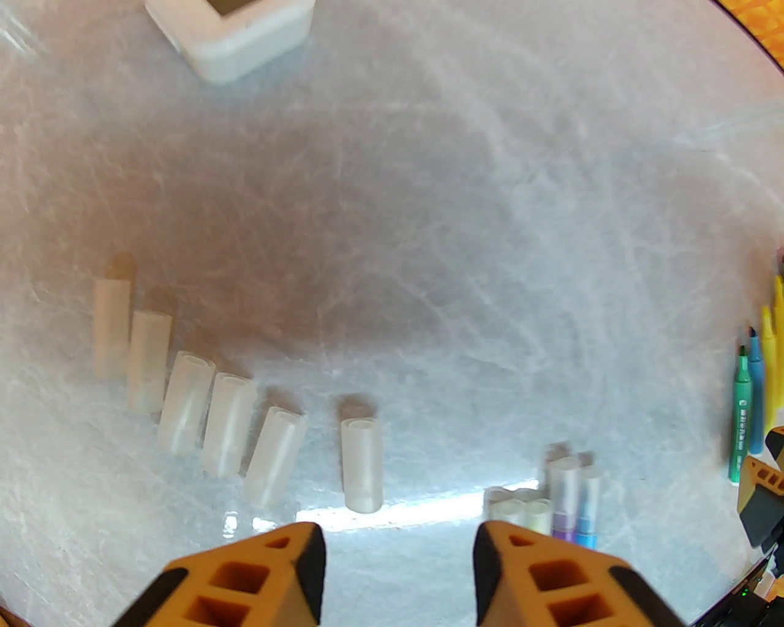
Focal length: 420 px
Is the gripper going to be short of the white square box near (232,33) even after moving 60 millimetres in the direction it points?
a. Yes b. No
a.
Q: lateral offset of the white square box near (232,33) from the end effector's fingertips.
a. left by 47 millimetres b. right by 47 millimetres
a.
The white square box near (232,33) relative to the end effector axis, up/down, as seen from the wrist camera?
a. up by 128 millimetres b. down by 128 millimetres
a.
